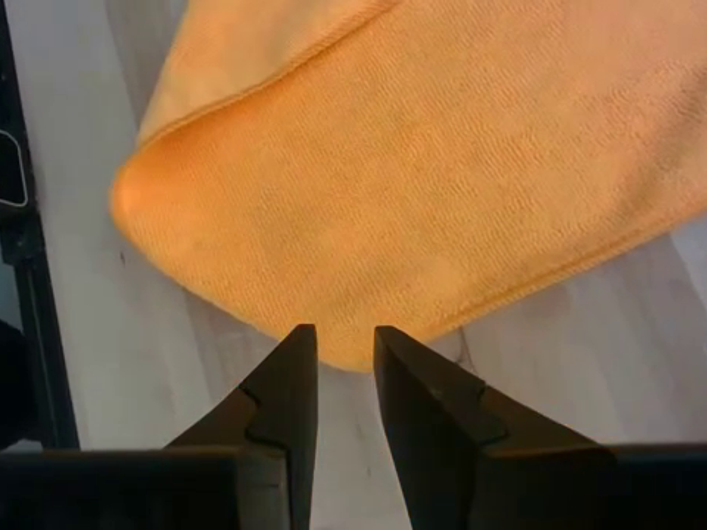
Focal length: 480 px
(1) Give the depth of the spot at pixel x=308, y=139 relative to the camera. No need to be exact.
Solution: I'd say 22 cm.
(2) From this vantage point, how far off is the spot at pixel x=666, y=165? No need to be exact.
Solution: 20 cm from the camera.
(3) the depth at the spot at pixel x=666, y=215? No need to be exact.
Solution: Its depth is about 20 cm.
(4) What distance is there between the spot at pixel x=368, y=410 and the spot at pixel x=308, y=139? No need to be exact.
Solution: Just about 12 cm.
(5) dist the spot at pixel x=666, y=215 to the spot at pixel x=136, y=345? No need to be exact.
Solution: About 24 cm, straight-line.
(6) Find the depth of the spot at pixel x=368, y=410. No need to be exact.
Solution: About 20 cm from the camera.
